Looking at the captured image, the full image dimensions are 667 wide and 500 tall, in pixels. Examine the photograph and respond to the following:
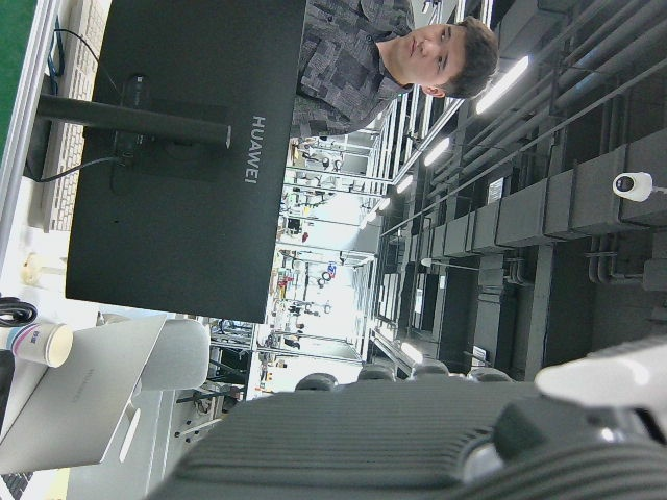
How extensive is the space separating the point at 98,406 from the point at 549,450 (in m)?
0.853

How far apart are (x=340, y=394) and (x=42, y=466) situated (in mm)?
824

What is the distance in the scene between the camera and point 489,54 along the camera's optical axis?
1131 millimetres

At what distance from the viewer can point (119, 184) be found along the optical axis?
2.436 ft

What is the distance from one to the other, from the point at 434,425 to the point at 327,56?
1242 mm

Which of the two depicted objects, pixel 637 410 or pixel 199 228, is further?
pixel 199 228

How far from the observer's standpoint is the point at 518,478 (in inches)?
2.50

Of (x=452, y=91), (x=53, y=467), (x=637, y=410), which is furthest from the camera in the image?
(x=452, y=91)

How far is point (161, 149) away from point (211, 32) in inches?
7.75

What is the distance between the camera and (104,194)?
2.439ft

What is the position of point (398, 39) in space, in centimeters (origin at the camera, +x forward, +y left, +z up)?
(121.5, -16.0, 54.0)

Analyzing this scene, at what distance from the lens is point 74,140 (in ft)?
2.608

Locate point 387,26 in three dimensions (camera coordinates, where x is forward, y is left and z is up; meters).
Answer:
(1.230, -0.133, 0.579)

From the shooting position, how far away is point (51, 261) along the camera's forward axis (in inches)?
31.18

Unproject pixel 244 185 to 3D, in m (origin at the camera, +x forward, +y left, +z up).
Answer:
(0.737, 0.138, 0.103)

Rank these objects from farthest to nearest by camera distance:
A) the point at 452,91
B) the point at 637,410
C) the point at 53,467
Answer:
the point at 452,91 > the point at 53,467 > the point at 637,410

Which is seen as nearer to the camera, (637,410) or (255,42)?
(637,410)

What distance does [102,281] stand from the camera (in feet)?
2.441

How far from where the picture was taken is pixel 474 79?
116.3 centimetres

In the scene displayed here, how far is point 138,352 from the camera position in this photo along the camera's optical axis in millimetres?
833

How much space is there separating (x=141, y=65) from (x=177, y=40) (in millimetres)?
69

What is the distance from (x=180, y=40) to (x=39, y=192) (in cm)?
32.2

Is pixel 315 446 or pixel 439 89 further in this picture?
pixel 439 89
